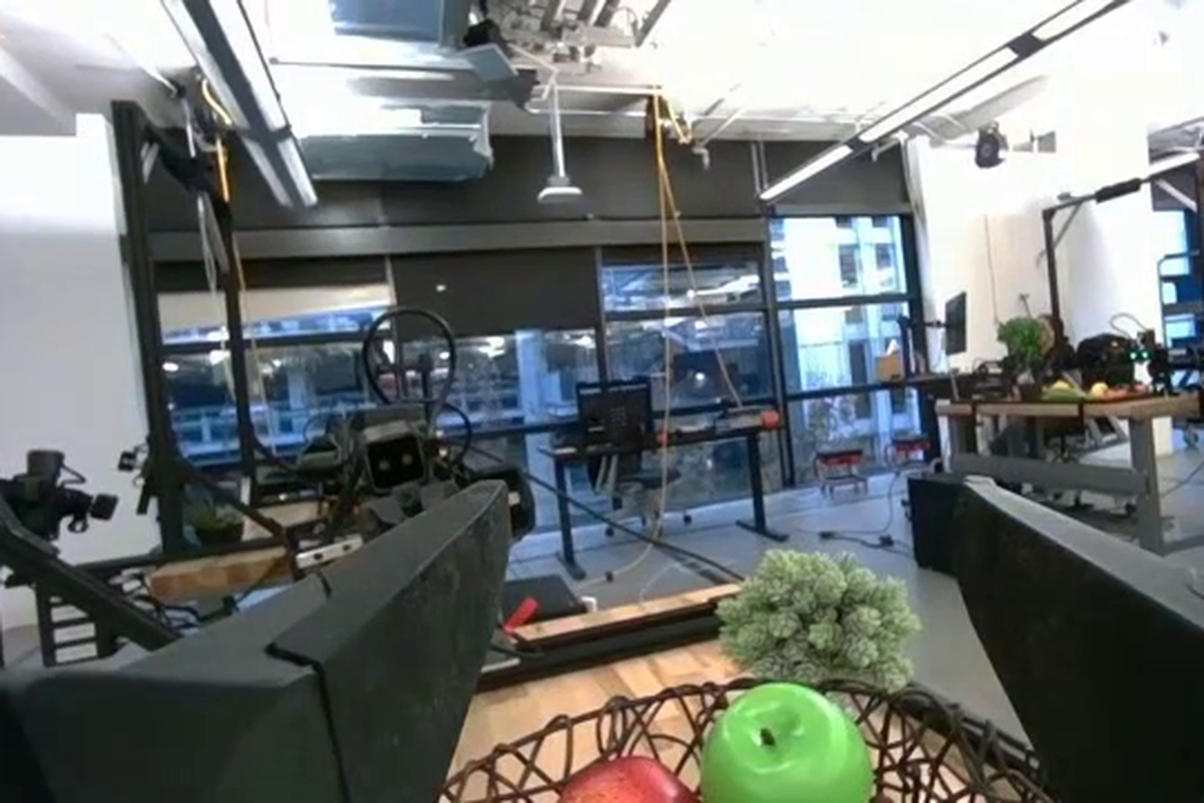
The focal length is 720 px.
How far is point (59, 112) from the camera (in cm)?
286.9
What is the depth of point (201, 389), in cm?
298.6
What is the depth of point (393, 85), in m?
2.95
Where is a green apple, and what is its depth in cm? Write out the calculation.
Pixel: (783, 750)
Edge pixels: (707, 742), (863, 742)
Size in the image = 863 - 707 = 156 px
Real size: about 7.2 cm
Distance = focal length * real size / size in the image = 720 * 7.2 / 156 = 33.2 cm
